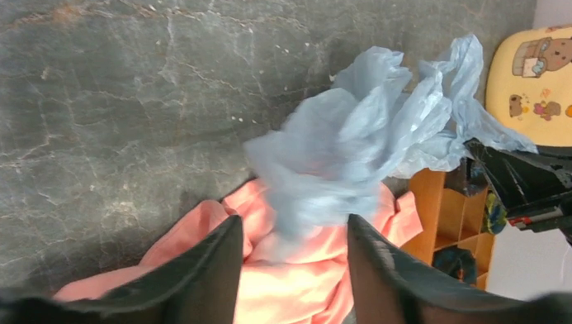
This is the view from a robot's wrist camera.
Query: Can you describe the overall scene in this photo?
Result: A crumpled, pale blue plastic bag is held above a dark, cracked-looking surface, with a pink cloth lying below it. Dark gripper fingers show at the bottom edge, and another black gripper-like part reaches in from the right. A yellow item with cartoon bears and an orange-brown compartmented holder are also visible on the right.
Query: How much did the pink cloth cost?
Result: The photo can't tell us that.
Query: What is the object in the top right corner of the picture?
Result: It is a yellow item with rounded corners, decorated with cartoon bears.
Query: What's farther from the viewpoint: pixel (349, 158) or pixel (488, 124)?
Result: Pixel (488, 124)
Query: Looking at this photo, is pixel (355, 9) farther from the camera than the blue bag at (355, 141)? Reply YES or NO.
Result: YES
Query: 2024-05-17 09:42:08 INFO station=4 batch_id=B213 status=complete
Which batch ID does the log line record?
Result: B213
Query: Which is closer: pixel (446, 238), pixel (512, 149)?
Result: Pixel (512, 149)
